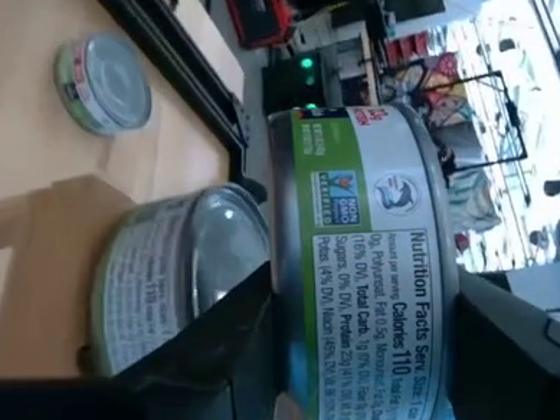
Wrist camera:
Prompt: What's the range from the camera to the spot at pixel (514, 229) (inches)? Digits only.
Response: 163.7

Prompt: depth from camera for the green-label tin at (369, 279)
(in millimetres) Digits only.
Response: 84

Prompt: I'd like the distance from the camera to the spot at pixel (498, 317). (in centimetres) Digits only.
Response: 7.3

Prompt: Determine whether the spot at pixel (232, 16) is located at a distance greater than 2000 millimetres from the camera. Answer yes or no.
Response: Yes

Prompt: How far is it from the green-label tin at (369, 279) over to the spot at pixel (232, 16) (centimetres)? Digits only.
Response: 322.2

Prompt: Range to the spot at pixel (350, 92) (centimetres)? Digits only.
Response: 372.4

